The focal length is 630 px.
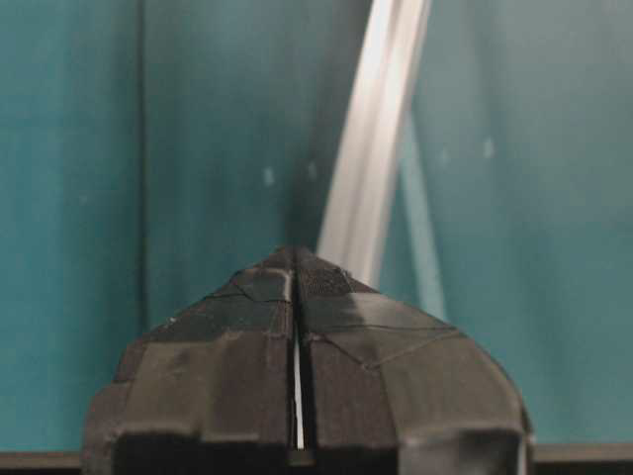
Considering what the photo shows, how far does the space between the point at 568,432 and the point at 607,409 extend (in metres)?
0.03

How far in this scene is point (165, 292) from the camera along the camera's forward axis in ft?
1.31

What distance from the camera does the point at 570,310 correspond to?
15.01 inches

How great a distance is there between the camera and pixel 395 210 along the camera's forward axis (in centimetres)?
41.8

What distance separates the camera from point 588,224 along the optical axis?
39.6 cm

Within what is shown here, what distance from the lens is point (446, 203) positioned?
1.365 feet

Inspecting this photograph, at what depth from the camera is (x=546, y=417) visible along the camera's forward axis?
36.4cm

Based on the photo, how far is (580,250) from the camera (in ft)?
1.28

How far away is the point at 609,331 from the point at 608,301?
1.8 centimetres

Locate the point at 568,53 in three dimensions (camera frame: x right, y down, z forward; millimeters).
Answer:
(179, -121, 425)

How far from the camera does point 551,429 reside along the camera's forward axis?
0.36 m

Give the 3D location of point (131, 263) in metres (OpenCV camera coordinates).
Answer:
(-0.108, 0.019, 0.395)

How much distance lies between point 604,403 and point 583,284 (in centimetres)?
7.1

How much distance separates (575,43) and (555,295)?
0.571ft

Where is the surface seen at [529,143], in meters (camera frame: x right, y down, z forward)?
(0.150, -0.059, 0.419)

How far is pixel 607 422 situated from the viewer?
0.36 meters

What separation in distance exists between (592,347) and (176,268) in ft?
0.85

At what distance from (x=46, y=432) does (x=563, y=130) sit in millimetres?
372
